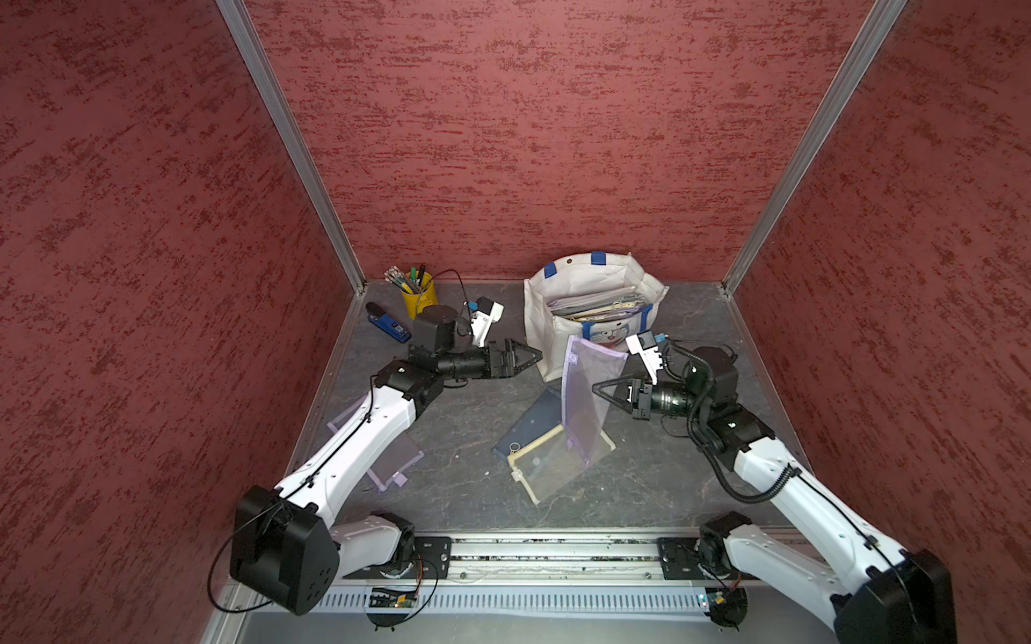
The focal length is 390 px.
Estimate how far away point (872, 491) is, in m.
0.758
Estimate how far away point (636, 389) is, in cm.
65.9
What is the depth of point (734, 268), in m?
1.200
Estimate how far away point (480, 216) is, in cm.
107.0
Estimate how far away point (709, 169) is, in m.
0.965
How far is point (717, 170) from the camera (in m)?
0.970
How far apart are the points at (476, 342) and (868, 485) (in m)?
0.821
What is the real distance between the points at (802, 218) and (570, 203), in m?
0.571
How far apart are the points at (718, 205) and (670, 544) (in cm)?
83.7
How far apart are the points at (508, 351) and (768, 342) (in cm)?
83.6
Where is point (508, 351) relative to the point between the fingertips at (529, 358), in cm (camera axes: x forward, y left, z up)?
-9.2, 3.5, 2.1
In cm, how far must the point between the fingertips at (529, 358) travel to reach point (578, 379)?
10.2
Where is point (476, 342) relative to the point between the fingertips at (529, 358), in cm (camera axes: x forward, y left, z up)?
-4.8, 9.4, 3.4
